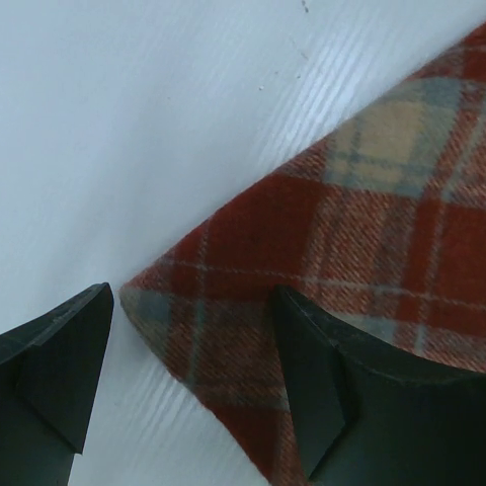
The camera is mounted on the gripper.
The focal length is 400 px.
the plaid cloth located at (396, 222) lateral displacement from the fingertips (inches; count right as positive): +3
